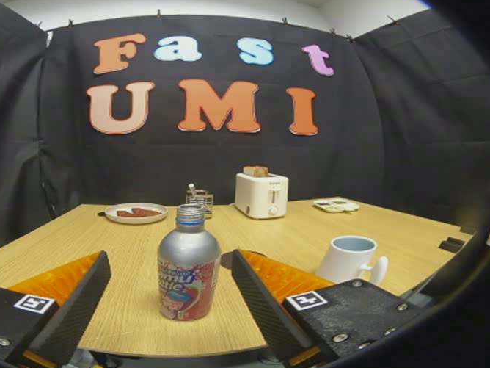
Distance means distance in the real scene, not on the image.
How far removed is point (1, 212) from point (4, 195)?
77mm

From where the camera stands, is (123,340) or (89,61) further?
(89,61)

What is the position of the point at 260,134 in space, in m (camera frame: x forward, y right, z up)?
(0.924, 0.069, 0.218)

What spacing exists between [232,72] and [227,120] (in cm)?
23.1

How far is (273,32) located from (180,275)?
44.78 inches

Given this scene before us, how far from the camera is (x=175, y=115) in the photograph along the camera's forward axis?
83.2 cm

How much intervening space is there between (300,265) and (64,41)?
1262 millimetres

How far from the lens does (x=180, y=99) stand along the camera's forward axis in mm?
829

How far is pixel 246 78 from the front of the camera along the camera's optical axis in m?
0.884

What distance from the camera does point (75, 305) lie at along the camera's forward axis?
0.068 meters

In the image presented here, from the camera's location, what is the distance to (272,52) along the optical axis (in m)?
0.901

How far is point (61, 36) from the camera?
0.636 metres

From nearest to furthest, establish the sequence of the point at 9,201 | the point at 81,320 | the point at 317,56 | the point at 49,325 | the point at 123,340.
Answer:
the point at 49,325, the point at 81,320, the point at 123,340, the point at 9,201, the point at 317,56

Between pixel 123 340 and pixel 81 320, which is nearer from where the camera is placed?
pixel 81 320

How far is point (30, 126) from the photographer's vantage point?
653 millimetres

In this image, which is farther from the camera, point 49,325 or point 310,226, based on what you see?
point 310,226

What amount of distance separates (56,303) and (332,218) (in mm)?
781

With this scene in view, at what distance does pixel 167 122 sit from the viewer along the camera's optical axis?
2.717 ft

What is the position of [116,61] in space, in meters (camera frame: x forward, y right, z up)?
(0.735, -0.469, 0.569)

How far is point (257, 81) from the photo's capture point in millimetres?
896

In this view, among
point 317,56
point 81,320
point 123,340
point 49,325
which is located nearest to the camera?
point 49,325

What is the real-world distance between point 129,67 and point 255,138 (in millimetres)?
592

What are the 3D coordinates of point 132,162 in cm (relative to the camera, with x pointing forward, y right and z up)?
(81.7, -41.1, 9.0)
